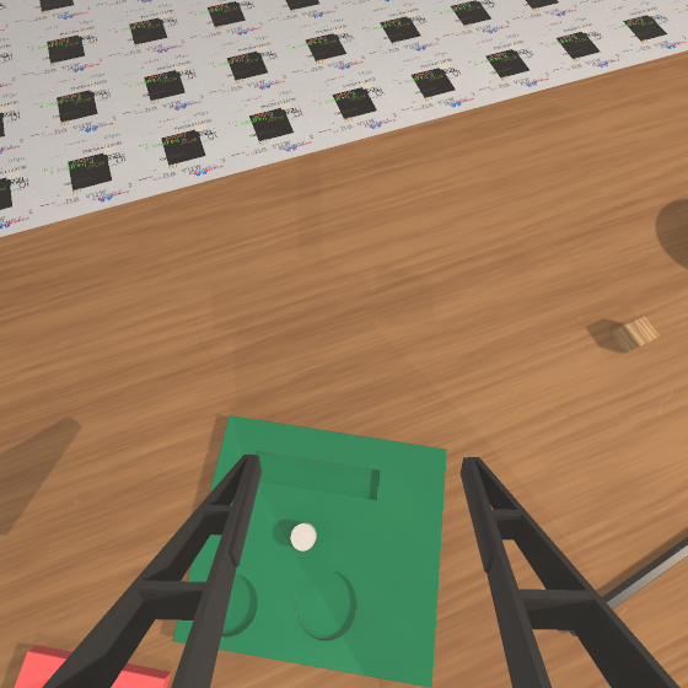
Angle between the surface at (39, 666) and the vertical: 90 degrees
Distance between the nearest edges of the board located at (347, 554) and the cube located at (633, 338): 17.6 cm
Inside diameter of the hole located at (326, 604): 4.0 cm
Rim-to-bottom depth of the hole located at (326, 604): 0.4 cm
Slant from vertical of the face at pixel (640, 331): 89 degrees
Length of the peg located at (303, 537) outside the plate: 1.1 cm
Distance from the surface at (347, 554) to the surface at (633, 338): 27.7 cm
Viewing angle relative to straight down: 20 degrees
